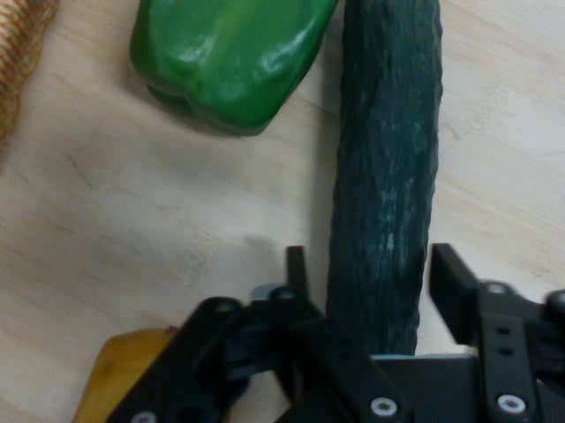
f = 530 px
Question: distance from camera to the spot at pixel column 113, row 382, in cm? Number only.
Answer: 17.7

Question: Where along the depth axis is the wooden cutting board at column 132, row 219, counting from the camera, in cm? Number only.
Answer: 22.6

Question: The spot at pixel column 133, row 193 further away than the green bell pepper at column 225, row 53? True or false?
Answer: True

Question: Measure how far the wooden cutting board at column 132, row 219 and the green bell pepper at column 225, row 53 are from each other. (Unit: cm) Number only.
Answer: 8.5

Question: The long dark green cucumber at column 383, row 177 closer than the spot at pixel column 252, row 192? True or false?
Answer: True

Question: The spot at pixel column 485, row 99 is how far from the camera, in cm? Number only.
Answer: 24.3

